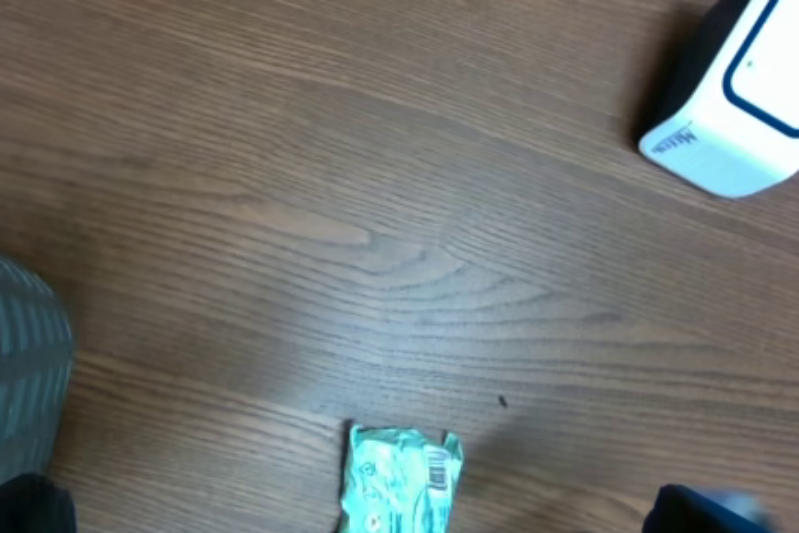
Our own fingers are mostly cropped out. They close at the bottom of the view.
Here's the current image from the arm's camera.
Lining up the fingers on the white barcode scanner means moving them 26 centimetres to the right and 6 centimetres up.
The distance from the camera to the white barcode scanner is 36 centimetres.
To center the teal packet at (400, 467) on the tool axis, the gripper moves 3 centimetres to the right and 18 centimetres down.
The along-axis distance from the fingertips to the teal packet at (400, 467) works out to 22 centimetres.
